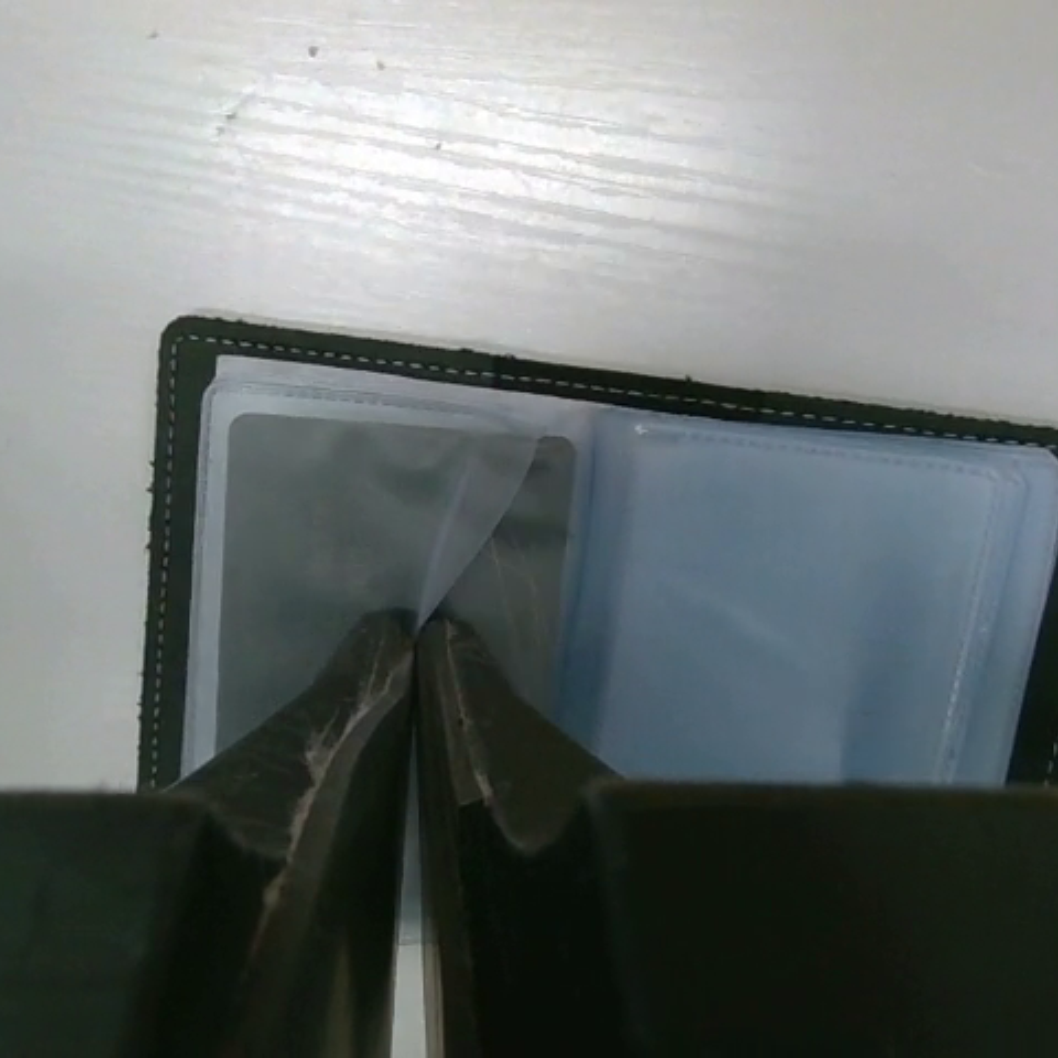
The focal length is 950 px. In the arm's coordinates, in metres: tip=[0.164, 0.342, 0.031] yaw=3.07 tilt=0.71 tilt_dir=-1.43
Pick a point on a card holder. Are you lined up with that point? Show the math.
Card holder: at (933, 622)
Going straight down, the gripper lands at: (413, 641)
Error right in the image ≈ 0.080 m
Error up in the image ≈ 0.004 m
Image right, in the arm's axes = (cos(yaw), sin(yaw)) = (cos(3.07), sin(3.07)) = (-0.997, 0.072)
Image up, in the arm's axes = (-sin(yaw), cos(yaw)) = (-0.072, -0.997)
Move = error right · image right + error up · image up = 0.080 · (-0.997, 0.072) + 0.004 · (-0.072, -0.997) = (-0.080, 0.002) m
New position = tip + move = (0.164, 0.342) + (-0.080, 0.002) = (0.084, 0.344) m
Distance to move = √((-0.080)² + 0.002²) = 0.080 m
Lined up (within 0.02 m)? 0.080 ≥ 0.02, so no
